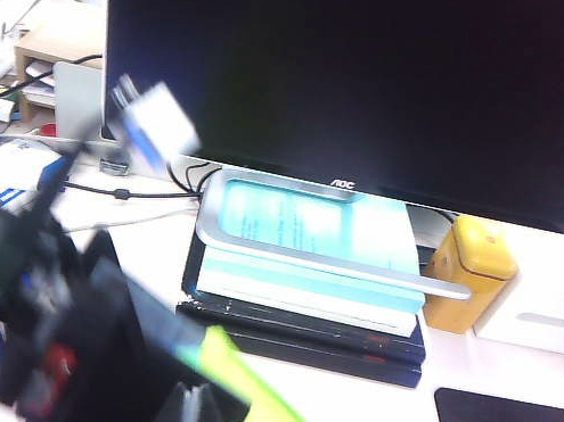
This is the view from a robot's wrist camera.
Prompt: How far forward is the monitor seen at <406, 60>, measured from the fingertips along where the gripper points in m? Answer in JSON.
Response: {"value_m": 0.404}

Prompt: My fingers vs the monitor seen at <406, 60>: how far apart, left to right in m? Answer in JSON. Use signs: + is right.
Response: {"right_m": 0.152}

